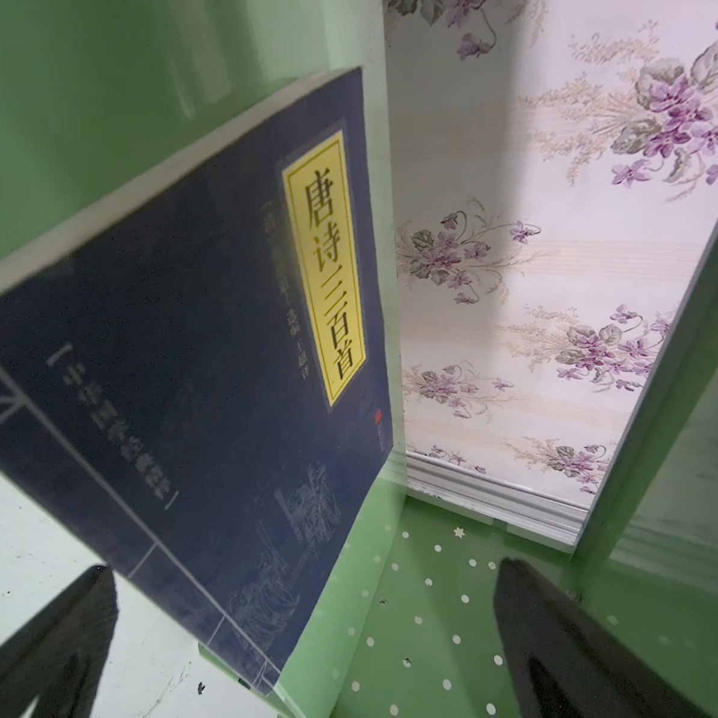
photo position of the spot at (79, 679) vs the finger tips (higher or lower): lower
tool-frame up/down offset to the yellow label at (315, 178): 0.08 metres up
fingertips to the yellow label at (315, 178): 0.10 metres
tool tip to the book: 0.06 metres
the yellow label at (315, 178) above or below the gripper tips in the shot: above
